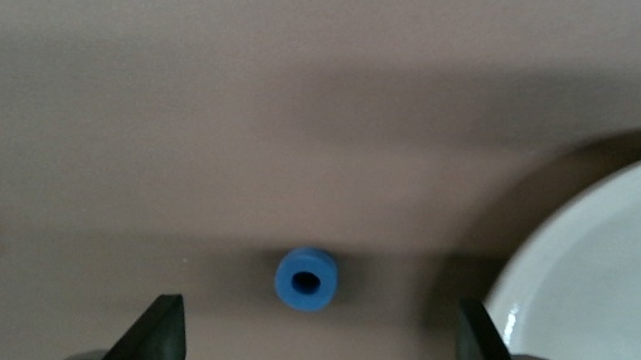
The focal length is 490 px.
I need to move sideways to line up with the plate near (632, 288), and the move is 4.9 inches right.
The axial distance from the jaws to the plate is 1.3 inches.
